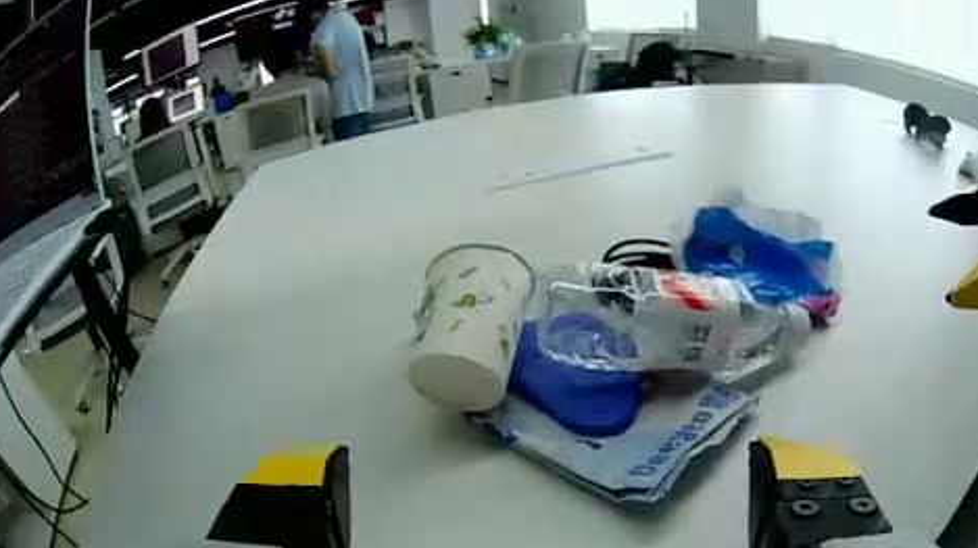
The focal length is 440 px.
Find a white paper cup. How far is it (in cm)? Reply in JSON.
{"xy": [480, 282], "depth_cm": 24.5}
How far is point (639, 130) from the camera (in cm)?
78.9
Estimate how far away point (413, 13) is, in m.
5.21
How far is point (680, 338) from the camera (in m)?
0.23
